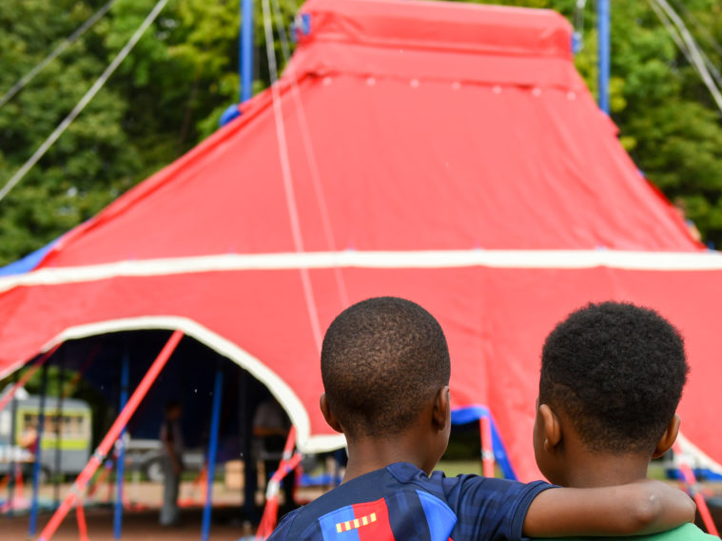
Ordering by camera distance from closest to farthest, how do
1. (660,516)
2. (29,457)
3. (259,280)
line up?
(660,516)
(259,280)
(29,457)

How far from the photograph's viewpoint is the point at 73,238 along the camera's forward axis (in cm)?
1158

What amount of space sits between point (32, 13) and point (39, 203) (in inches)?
173

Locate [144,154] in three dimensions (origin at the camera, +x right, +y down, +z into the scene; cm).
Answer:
(-447, -239, 2612)

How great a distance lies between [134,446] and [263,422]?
1106cm

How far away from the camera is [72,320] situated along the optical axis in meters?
10.3

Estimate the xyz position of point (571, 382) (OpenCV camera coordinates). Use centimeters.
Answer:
(29, 16, 171)

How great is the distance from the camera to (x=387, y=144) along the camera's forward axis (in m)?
11.7

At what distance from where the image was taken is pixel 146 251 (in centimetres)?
1104

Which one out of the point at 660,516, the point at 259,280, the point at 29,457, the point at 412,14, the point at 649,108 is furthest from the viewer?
the point at 649,108

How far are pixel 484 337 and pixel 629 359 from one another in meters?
8.07

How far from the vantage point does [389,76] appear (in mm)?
12332

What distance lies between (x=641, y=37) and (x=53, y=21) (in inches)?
477

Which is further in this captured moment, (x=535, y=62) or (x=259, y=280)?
(x=535, y=62)

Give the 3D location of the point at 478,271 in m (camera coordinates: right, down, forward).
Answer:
(0.97, 0.01, 10.12)

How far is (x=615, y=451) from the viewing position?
169cm

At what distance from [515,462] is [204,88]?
18.0 m

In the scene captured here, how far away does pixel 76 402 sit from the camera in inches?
911

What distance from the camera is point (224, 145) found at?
1217 cm

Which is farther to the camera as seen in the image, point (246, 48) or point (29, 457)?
point (29, 457)

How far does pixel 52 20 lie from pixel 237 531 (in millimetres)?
16589

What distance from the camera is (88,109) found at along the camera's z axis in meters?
25.5

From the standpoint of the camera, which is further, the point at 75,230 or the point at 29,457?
the point at 29,457
